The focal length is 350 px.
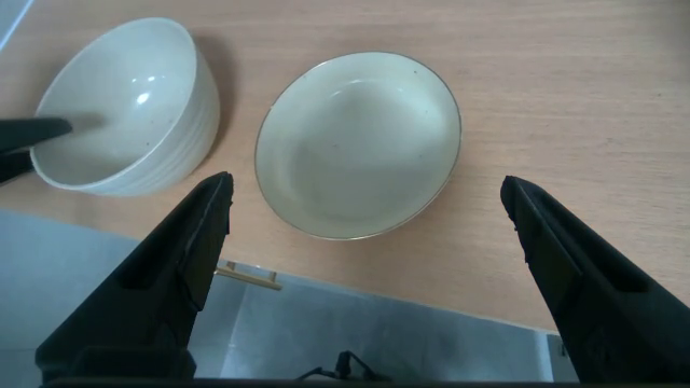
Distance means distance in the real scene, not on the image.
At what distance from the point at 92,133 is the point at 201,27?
0.194 meters

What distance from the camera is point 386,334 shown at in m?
0.912

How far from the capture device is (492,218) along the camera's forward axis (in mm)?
245

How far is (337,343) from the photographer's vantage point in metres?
0.957

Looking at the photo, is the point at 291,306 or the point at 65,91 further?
the point at 291,306

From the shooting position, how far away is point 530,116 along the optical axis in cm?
26.8

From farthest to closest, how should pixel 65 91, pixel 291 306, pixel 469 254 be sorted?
pixel 291 306
pixel 65 91
pixel 469 254

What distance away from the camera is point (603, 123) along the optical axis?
0.824ft

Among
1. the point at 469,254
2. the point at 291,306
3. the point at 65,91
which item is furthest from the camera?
the point at 291,306

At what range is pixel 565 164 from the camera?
0.246m

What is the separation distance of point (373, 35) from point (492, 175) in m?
0.191

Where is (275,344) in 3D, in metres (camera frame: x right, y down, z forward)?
(-0.198, 0.435, 1.020)

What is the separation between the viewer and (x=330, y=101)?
0.323 metres

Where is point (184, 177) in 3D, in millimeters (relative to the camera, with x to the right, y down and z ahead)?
(-144, -15, 321)

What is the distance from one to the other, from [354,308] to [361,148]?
0.752 metres

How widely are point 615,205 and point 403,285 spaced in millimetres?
144

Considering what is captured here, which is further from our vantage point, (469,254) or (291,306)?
(291,306)

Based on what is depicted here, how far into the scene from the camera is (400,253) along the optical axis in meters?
0.252

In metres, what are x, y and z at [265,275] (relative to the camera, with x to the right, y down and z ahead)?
(-0.062, 0.064, 0.279)

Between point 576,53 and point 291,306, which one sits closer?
point 576,53

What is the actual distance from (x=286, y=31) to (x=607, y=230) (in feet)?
1.154

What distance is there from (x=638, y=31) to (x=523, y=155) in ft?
0.460

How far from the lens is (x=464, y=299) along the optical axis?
0.227 metres
